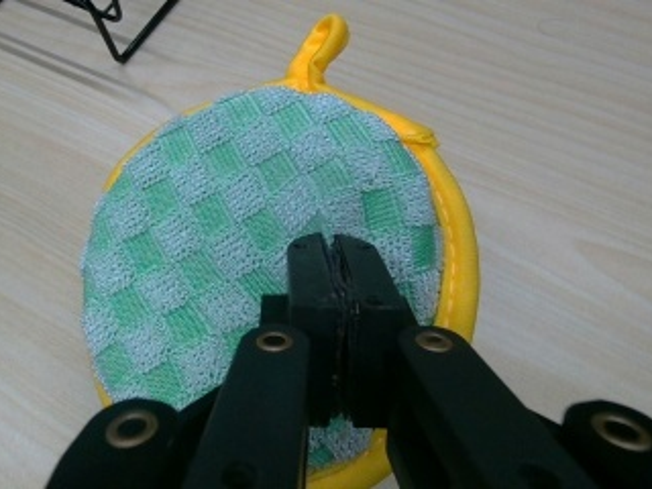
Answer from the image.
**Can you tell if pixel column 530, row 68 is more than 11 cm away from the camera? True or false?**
True.

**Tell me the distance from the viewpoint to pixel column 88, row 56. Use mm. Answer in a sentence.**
Relative to the camera, pixel column 88, row 56 sits at a depth of 255 mm.

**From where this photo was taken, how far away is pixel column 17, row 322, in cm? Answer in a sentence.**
The z-distance from the camera to pixel column 17, row 322 is 19.2 cm.

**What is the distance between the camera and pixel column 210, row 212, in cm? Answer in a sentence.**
In this image, the depth of pixel column 210, row 212 is roughly 12.5 cm.

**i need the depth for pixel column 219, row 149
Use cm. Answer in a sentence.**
Pixel column 219, row 149 lies at roughly 13.1 cm from the camera.

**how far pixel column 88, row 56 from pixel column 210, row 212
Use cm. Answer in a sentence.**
From pixel column 88, row 56 to pixel column 210, row 212 it is 20.0 cm.

